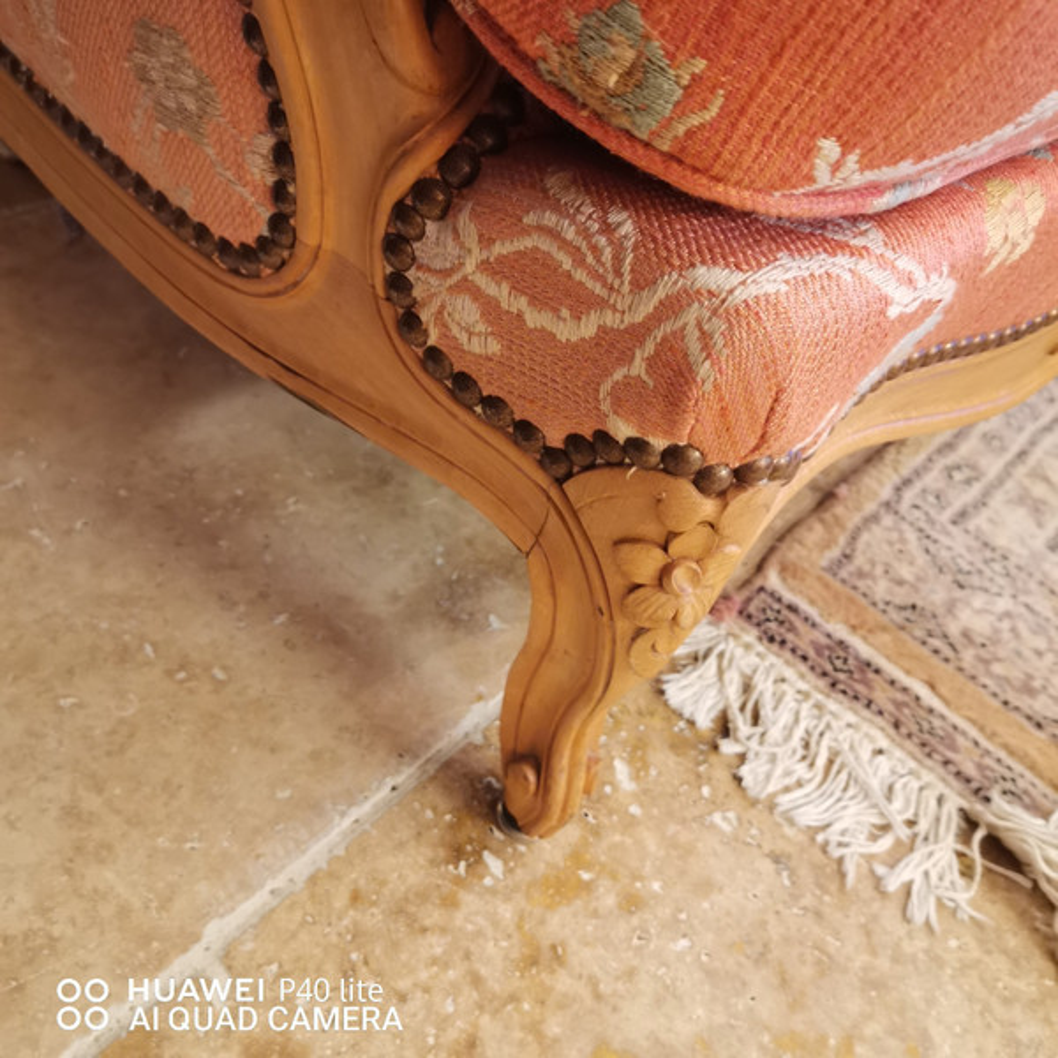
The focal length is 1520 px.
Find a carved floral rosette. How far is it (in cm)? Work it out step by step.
Pixel: (674, 575)
Edge pixels: (639, 674), (702, 498)
Apparent size = sqrt((702 - 639)**2 + (674 - 498)**2) = 187 px
Physical size ~ 8.0 cm
Depth = focal length * physical size / apparent size = 1520 * 8.0 / 187 = 65.0 cm
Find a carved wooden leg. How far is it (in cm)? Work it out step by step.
Pixel: (610, 619)
Edge pixels: (508, 813), (685, 482)
Apparent size = sqrt((685 - 508)**2 + (813 - 482)**2) = 375 px
Physical size ~ 17.0 cm
Depth = focal length * physical size / apparent size = 1520 * 17.0 / 375 = 68.9 cm
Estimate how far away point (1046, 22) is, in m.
0.56
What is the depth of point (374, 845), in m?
0.82
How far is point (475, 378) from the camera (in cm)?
67.3
